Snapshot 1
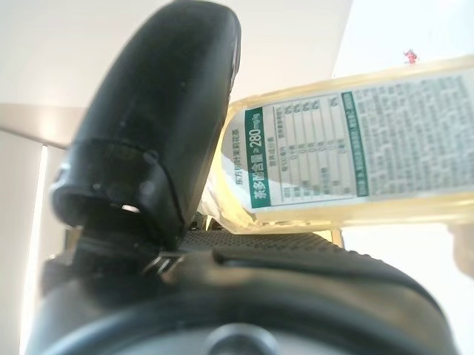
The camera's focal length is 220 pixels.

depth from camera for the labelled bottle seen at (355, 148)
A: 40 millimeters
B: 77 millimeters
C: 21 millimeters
B: 77 millimeters
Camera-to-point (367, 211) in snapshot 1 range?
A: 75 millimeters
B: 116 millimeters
A: 75 millimeters
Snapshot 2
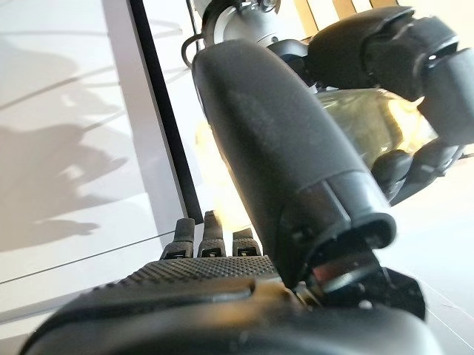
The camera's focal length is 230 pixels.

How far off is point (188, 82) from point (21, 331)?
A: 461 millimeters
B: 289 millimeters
A: 461 millimeters
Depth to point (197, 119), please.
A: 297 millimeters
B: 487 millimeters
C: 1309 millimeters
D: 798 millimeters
A: 297 millimeters
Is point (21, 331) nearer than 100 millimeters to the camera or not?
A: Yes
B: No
B: No
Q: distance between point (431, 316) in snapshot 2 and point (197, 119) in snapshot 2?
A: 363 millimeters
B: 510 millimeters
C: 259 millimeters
A: 363 millimeters
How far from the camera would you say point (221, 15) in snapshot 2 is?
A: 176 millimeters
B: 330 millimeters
A: 176 millimeters
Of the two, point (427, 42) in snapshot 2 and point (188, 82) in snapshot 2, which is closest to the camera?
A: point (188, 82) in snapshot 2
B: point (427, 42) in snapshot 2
B: point (427, 42) in snapshot 2
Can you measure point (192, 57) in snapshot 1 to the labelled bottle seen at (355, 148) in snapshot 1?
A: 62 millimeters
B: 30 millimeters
A: 62 millimeters
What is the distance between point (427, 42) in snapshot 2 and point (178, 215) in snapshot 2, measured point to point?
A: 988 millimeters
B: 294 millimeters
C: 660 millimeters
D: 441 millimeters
B: 294 millimeters
